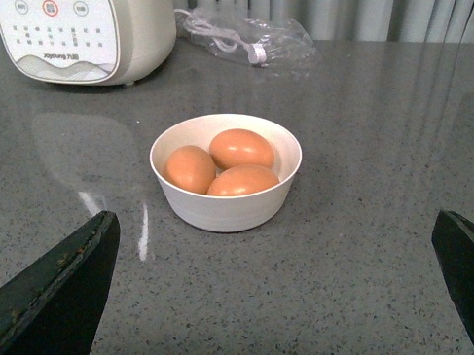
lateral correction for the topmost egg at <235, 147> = Left: 1.1 centimeters
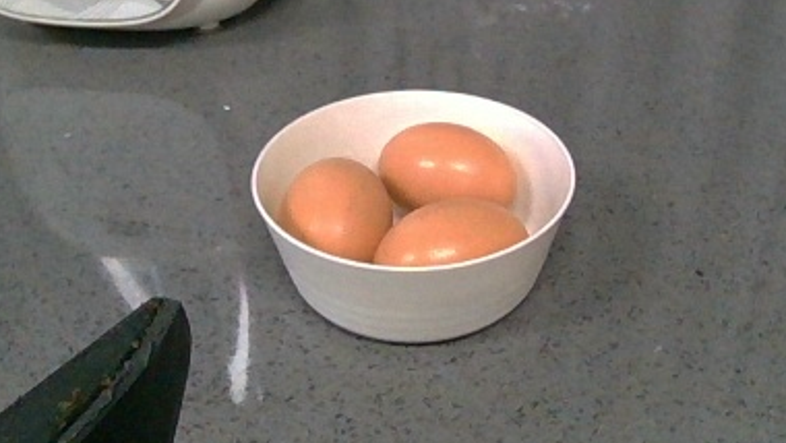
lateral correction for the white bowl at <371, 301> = Left: 3.1 centimeters
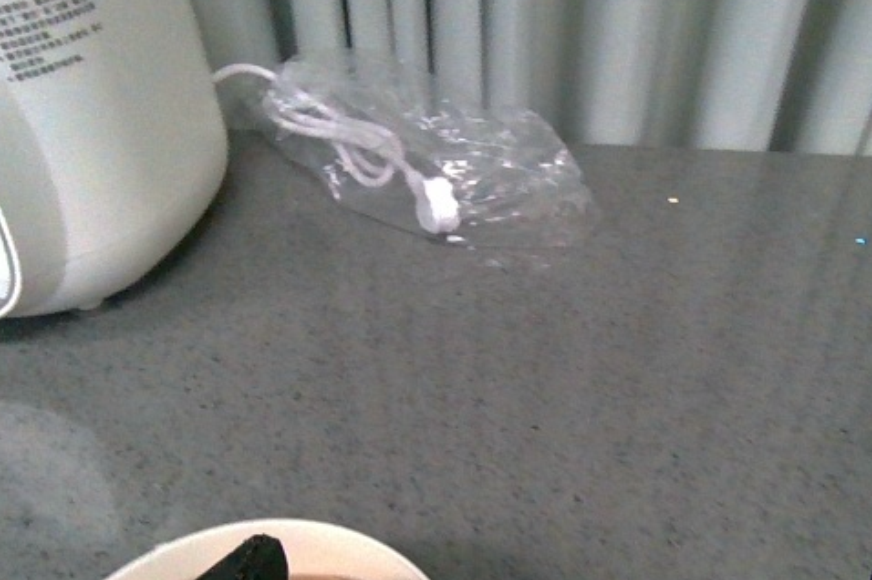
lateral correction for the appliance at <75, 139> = Left: 19.1 centimeters
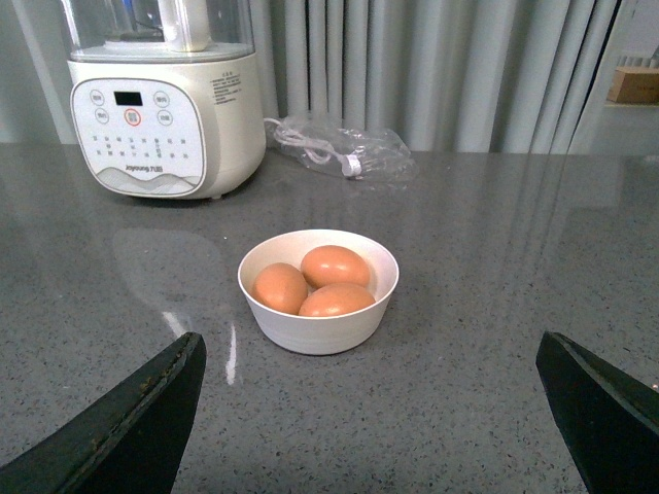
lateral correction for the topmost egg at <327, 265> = Left: 1.1 centimeters
